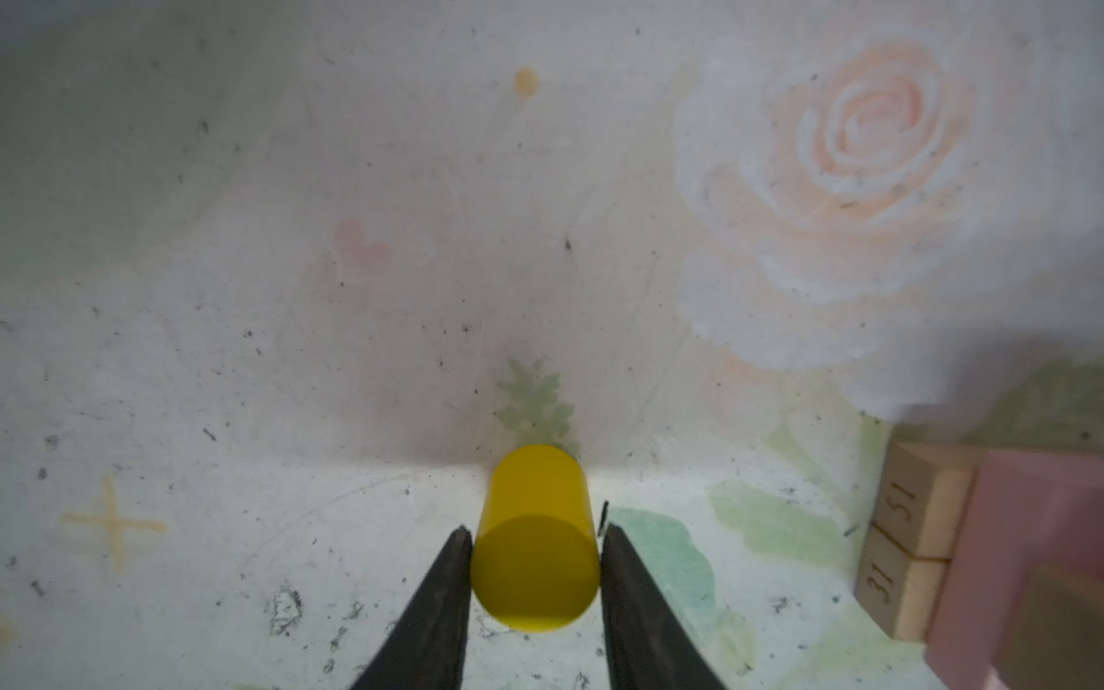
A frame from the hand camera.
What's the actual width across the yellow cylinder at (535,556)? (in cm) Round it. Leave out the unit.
3

